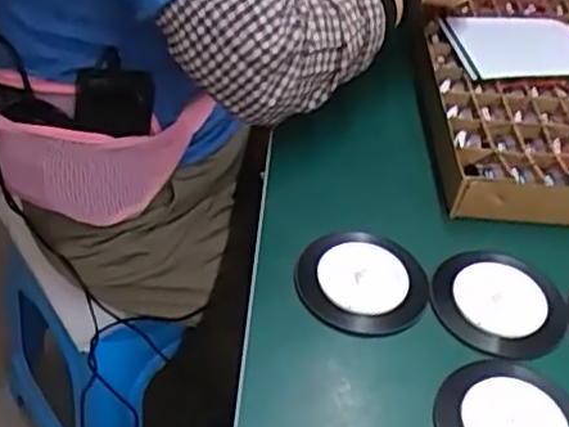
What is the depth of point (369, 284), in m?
0.56
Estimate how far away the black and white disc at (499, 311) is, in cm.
55.7
